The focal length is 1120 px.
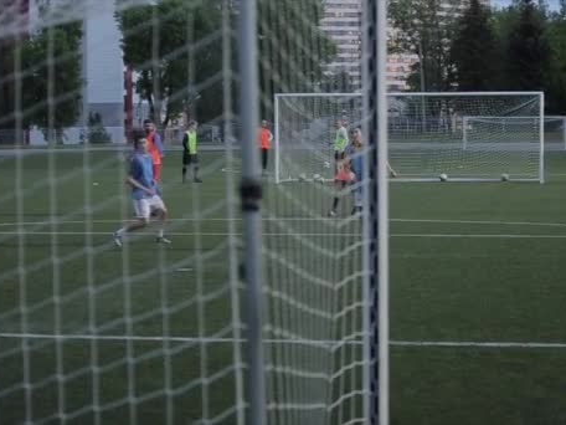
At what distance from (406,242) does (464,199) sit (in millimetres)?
9299

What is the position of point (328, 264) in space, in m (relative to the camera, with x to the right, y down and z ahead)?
(0.25, 0.28, 6.03)

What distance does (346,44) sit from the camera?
617cm

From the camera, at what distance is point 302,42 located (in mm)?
5640

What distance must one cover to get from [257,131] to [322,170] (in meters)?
3.13

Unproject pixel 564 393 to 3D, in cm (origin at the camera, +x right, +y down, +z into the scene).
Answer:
(185, 119, 731)

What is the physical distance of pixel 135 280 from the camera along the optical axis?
442 inches

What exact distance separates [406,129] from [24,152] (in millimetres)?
29012

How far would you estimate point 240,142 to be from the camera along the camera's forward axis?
12.3 ft

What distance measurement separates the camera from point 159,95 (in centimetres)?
503

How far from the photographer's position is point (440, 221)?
19.4 m

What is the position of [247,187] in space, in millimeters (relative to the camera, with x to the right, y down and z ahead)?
(-118, -85, 3733)

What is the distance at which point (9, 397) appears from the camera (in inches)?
287

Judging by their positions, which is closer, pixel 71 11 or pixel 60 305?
pixel 71 11

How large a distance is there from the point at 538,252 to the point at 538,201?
9.46 m

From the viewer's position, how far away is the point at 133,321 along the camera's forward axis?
31.4 feet

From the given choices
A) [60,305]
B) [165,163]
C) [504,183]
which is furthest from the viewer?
[504,183]

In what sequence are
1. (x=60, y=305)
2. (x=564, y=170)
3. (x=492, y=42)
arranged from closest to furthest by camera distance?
(x=60, y=305) → (x=564, y=170) → (x=492, y=42)

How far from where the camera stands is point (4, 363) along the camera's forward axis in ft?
27.2

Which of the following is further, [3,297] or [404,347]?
[3,297]

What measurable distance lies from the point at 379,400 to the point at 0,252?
411 inches

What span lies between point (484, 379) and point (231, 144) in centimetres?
380

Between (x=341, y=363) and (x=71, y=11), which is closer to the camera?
(x=71, y=11)
